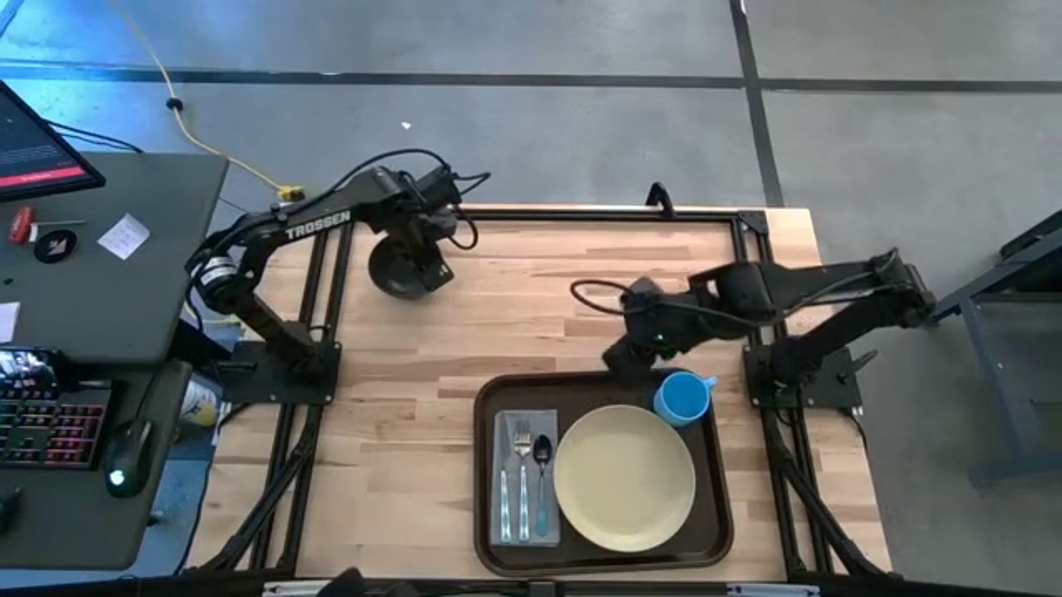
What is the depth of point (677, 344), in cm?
68.9
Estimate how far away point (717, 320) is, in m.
0.607
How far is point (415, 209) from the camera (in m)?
0.803
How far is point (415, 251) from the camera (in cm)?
90.7
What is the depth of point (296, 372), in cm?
92.8
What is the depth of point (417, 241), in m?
0.886
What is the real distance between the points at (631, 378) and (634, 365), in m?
0.020
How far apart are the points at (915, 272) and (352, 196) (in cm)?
76.2
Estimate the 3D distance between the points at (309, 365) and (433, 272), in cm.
28.3
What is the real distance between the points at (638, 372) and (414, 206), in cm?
40.6
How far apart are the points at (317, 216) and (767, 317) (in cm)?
57.8
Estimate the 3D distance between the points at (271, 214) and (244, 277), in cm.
8.9
